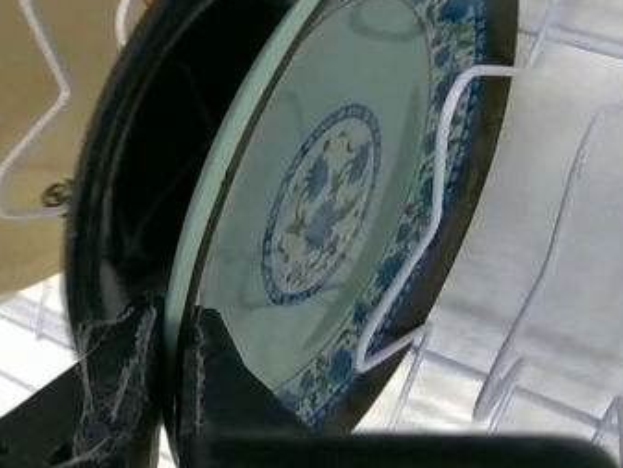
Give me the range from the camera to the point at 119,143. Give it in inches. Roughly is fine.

Approx. 5 inches.

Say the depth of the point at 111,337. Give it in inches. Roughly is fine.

Approx. 5 inches.

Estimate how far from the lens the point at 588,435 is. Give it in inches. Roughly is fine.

Approx. 10 inches.

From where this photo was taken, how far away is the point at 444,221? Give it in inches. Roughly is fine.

Approx. 9 inches.

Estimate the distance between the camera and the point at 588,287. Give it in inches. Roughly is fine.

Approx. 10 inches.

